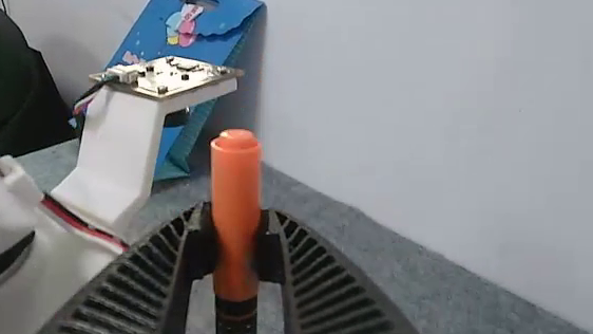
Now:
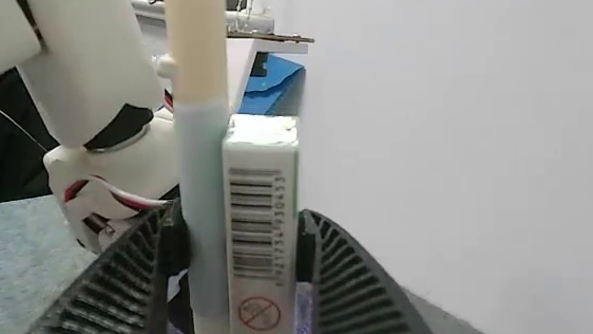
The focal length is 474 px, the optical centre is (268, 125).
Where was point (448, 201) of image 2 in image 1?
[420, 142]
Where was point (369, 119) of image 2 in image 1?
[336, 60]
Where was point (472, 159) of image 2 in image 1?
[442, 99]
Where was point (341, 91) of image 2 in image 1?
[305, 30]
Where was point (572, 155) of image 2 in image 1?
[545, 95]
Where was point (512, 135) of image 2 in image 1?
[483, 75]
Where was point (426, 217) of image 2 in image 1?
[398, 158]
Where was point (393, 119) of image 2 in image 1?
[360, 60]
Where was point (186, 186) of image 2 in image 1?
moved
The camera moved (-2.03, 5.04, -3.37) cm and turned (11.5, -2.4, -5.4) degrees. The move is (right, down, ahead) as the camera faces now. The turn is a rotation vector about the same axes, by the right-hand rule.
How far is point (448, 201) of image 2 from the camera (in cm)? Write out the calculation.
In image 1: (420, 142)
Lens distortion: small
With the camera's turn undone = (420, 142) rotated by (-11.5, 2.4, 5.4) degrees = (440, 256)
Parallax in y = 256 - 201 = 55 px
Pixels from centre = 256 - 125 = 131 px
Depth = (focal length * move down - pixels from centre * move ahead) / parallax = (474 * 5.04 - 131 * (-3.37)) / 55 = (2388.96 - (-441.47)) / 55 = 2830.43 / 55 = 51.5 cm
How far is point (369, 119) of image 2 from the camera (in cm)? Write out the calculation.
In image 1: (336, 60)
Lens distortion: small
With the camera's turn undone = (336, 60) rotated by (-11.5, 2.4, 5.4) degrees = (357, 163)
Parallax in y = 163 - 119 = 44 px
Pixels from centre = 163 - 125 = 38 px
Depth = (focal length * move down - pixels from centre * move ahead) / parallax = (474 * 5.04 - 38 * (-3.37)) / 44 = (2388.96 - (-128.06)) / 44 = 2517.02 / 44 = 57.2 cm
